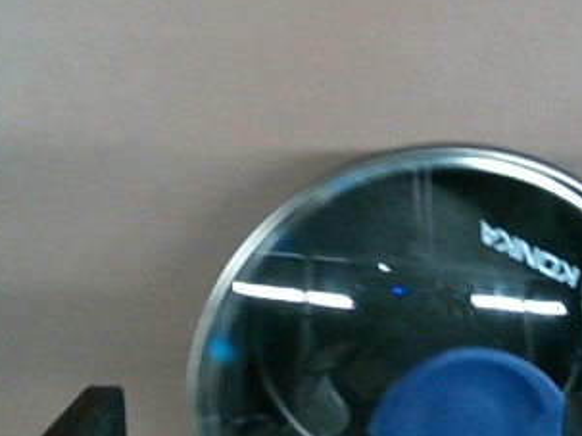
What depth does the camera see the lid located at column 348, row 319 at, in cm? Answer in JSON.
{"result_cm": 27.7}
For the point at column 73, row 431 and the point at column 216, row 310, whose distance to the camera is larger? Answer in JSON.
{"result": "point at column 216, row 310"}
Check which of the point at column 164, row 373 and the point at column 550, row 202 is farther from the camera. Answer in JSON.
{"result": "point at column 164, row 373"}
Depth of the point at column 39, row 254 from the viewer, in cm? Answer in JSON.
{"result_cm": 34.5}
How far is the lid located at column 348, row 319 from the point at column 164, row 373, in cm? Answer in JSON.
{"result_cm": 11.0}
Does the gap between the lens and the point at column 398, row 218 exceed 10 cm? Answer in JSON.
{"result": true}
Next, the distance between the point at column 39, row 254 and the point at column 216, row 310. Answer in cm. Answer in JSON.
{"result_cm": 12.8}
